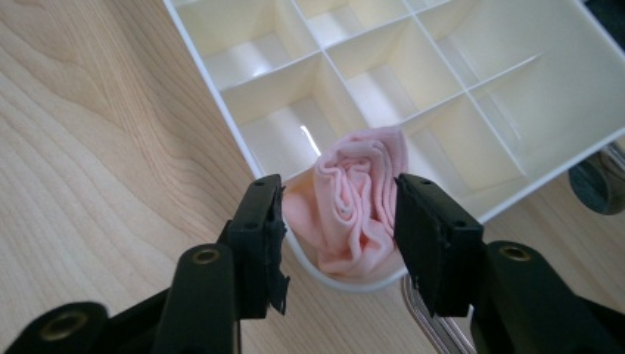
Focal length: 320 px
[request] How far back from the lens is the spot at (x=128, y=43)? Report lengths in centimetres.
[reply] Approximately 22.0 cm.
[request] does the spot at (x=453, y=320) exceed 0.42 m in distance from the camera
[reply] no
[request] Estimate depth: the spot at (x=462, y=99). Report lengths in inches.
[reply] Around 7.7 in.
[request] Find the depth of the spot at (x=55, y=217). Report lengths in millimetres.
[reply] Approximately 185 mm.
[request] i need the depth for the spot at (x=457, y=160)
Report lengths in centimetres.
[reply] Estimated at 21.5 cm.
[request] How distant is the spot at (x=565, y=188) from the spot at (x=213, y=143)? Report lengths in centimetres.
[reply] About 25.1 cm, straight-line.
